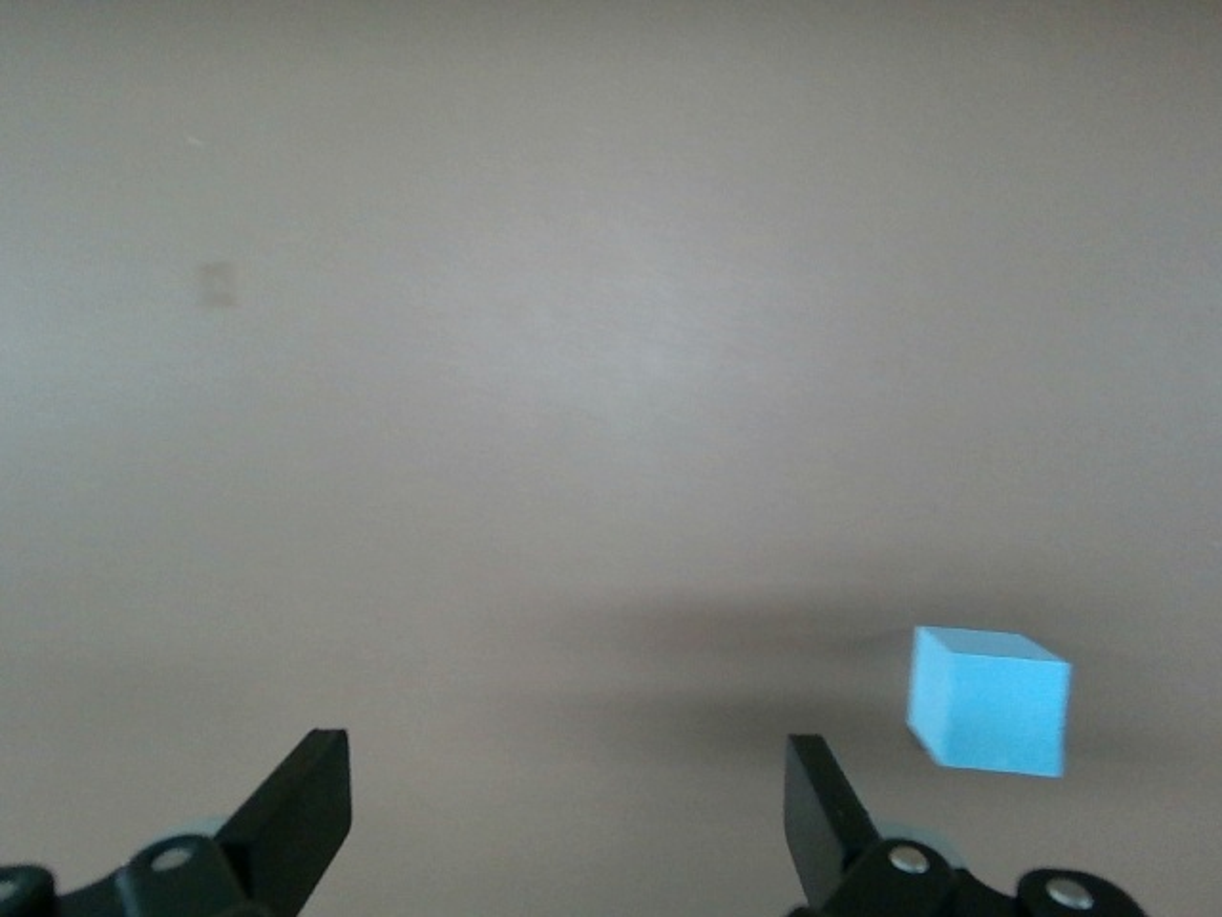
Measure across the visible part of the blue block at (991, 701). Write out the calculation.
Actual span ≈ 8.3 cm
Edges: (909, 694), (1067, 708)
Apparent span = √((1067 - 909)² + (708 - 694)²) = 159 px
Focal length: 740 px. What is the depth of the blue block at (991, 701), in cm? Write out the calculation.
Depth = focal length × actual span / apparent span = 740 × 8.3 / 159 = 38.6 cm
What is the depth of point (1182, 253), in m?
0.408
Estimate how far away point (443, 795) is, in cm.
47.1
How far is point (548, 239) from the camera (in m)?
0.445
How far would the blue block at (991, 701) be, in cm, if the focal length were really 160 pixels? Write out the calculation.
Depth = focal length × actual span / apparent span = 160 × 8.3 / 159 = 8.4 cm
